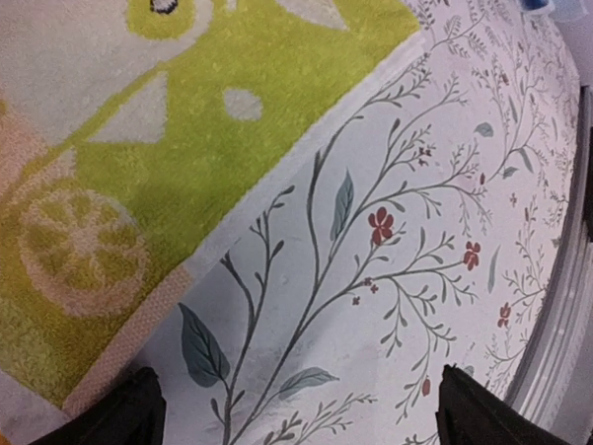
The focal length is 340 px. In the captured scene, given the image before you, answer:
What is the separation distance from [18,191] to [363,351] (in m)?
0.138

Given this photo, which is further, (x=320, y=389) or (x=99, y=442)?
(x=320, y=389)

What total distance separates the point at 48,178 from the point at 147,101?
3.6 cm

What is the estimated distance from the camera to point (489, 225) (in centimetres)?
18.6

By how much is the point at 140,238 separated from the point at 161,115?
3.5 centimetres

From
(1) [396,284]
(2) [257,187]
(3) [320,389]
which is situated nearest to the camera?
(2) [257,187]

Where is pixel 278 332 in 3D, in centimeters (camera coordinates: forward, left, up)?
(11.8, 0.6, -4.0)

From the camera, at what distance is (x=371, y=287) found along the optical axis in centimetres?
13.8

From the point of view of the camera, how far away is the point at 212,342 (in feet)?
0.349

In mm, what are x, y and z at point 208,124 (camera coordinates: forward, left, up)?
(95, 26, 29)

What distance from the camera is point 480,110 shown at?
190 mm

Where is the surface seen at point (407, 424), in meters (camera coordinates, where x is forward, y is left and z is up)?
(0.147, -0.057, -0.105)

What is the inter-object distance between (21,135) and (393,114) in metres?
0.148

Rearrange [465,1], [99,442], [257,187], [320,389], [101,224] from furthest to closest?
[465,1] > [320,389] > [257,187] > [101,224] > [99,442]

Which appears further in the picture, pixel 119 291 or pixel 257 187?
pixel 257 187

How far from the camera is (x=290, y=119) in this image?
0.107 metres

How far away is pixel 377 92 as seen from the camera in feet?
0.480

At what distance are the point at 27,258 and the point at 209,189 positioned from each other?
5.6 centimetres

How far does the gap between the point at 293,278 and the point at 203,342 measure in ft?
0.130

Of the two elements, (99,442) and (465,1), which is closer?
(99,442)

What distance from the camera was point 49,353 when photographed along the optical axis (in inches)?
2.73

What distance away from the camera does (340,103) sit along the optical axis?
4.63 inches

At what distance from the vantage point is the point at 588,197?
31.0cm
